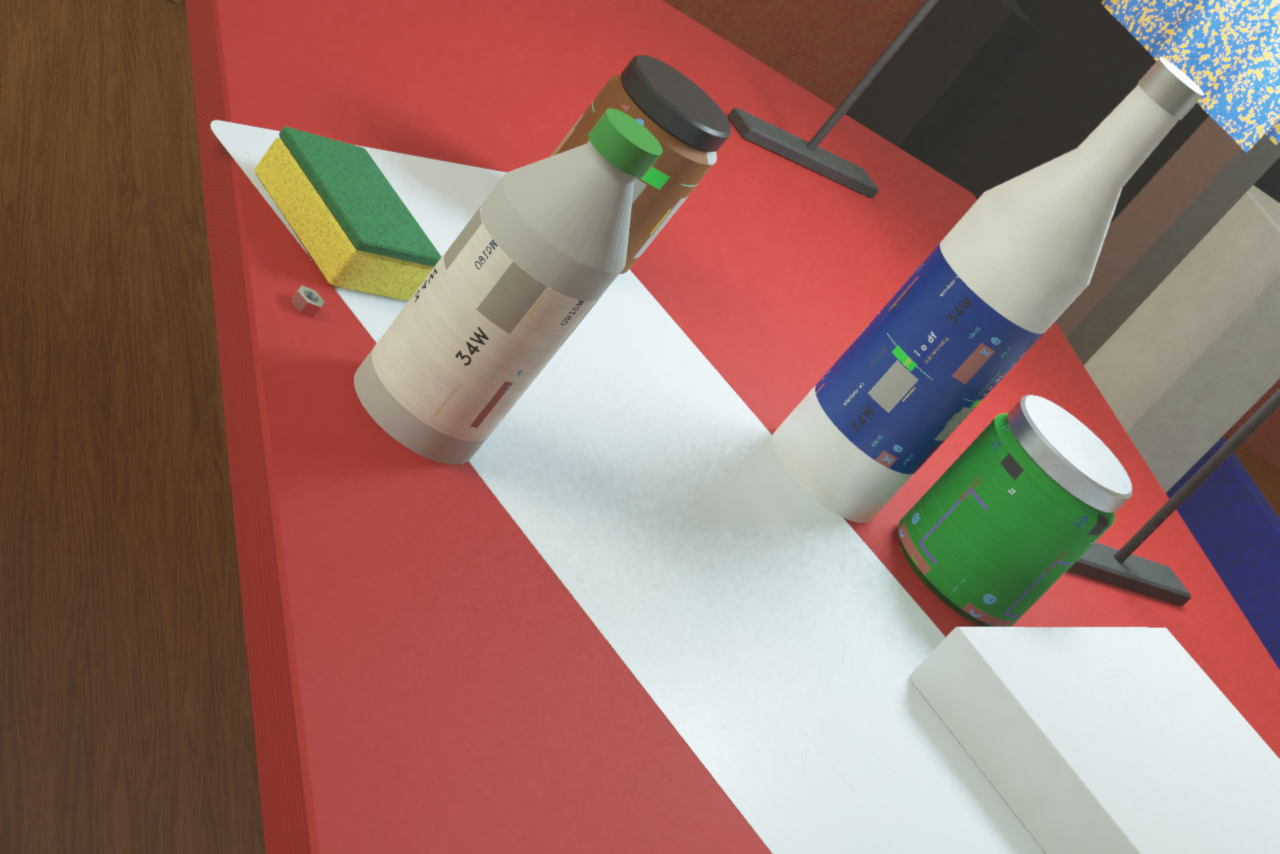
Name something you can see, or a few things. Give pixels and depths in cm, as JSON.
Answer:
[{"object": "jar", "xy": [1013, 513], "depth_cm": 117.2}]

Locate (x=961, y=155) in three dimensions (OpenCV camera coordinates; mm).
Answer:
(567, -479, 3742)

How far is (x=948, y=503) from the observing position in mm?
1196

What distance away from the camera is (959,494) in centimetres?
119.2

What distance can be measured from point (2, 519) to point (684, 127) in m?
1.016

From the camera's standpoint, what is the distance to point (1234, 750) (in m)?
1.199

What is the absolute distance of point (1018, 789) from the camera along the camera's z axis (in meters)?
1.053

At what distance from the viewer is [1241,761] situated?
1.193 m

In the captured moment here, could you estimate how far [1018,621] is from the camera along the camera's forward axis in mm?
1255

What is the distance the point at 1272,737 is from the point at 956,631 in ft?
1.337

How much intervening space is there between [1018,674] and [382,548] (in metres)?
0.376

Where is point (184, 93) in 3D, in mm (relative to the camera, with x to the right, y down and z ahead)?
(-623, -456, 2905)

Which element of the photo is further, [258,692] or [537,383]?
[537,383]

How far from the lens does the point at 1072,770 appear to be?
1.036 metres

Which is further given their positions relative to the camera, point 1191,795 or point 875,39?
point 875,39

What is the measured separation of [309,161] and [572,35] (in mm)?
580

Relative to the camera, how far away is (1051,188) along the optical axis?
113.0 cm

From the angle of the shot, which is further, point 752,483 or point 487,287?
point 752,483
